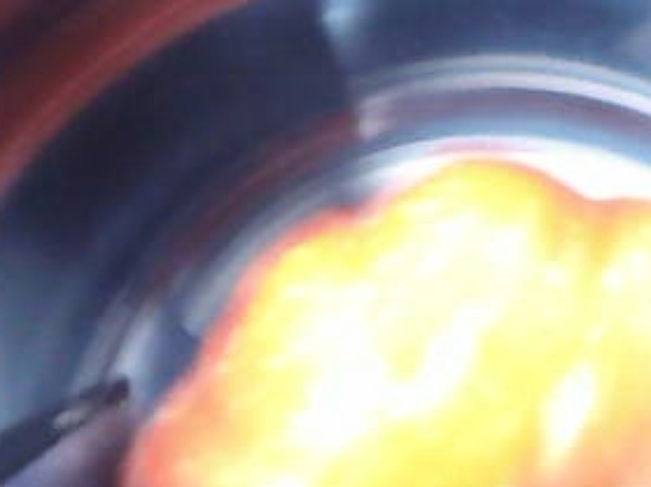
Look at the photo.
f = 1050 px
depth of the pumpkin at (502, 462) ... 4.1 in
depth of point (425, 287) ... 4.6 in
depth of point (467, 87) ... 7.2 in
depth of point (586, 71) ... 6.9 in
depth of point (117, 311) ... 7.1 in
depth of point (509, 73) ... 7.1 in
